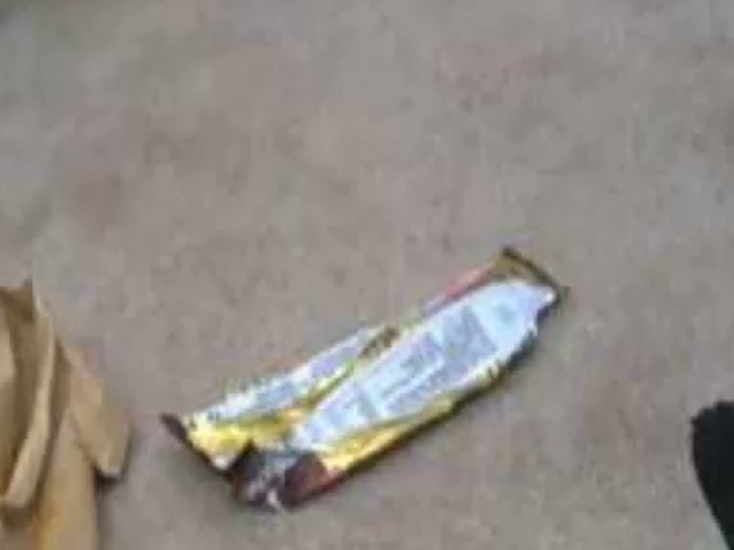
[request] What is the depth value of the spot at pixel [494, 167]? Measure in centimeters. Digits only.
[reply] 61.8
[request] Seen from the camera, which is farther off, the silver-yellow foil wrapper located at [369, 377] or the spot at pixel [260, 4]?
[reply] spot at pixel [260, 4]
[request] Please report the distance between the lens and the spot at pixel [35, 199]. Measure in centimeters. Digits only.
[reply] 69.1
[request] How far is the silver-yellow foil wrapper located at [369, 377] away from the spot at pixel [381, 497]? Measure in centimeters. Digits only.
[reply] 5.9
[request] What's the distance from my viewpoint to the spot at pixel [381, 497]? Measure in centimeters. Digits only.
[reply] 42.7
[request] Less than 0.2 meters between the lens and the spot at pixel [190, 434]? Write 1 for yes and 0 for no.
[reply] 0
